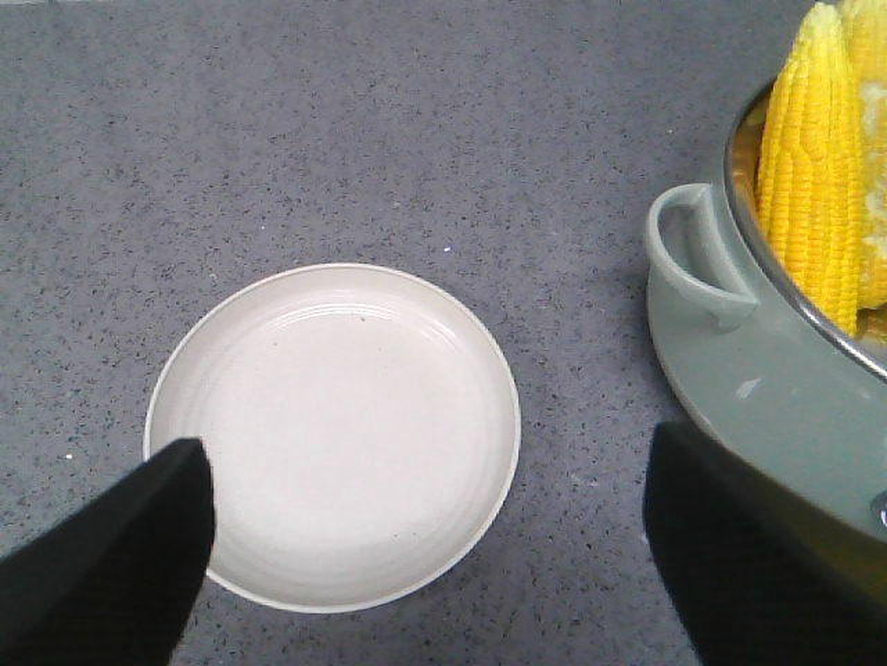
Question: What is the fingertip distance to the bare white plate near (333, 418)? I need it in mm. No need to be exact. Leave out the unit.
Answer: 267

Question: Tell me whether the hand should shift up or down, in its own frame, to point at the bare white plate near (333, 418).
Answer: down

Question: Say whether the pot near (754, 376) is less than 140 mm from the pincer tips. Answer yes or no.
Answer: No.

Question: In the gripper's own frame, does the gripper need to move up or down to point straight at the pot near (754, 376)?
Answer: down

